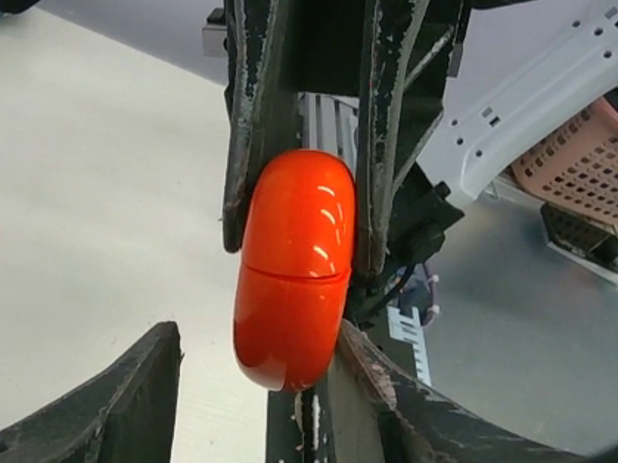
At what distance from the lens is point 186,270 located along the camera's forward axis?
19.75 inches

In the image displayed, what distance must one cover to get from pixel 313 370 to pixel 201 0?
67.4 centimetres

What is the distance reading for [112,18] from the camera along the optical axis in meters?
0.700

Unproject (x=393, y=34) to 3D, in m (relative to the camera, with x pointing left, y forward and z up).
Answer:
(-0.017, 0.119, 0.039)

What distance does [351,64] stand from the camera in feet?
0.560

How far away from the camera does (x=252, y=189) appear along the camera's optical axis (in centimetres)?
11.5

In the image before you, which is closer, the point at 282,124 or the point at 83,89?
the point at 282,124

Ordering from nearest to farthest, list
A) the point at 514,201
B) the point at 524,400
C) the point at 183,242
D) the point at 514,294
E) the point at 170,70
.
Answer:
the point at 183,242 < the point at 524,400 < the point at 170,70 < the point at 514,294 < the point at 514,201

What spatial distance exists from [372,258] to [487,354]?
1.832ft

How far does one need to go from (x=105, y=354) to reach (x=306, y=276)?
1.171ft

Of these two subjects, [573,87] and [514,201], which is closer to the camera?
[573,87]

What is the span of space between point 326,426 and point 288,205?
40.4cm

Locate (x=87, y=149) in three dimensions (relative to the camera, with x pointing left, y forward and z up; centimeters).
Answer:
(20.9, 53.2, 7.8)

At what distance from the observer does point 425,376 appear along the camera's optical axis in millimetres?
562

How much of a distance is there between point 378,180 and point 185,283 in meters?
0.400

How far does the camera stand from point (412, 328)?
59.7 cm

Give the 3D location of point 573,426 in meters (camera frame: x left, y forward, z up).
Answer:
(-0.280, 0.626, -0.209)

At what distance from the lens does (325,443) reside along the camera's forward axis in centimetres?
45.8

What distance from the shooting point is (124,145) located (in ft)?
1.838

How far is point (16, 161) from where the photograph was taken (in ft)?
1.579

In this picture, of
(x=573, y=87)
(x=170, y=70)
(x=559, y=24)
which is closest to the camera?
(x=573, y=87)

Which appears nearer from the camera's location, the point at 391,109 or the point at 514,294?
the point at 391,109

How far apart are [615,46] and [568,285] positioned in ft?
1.486
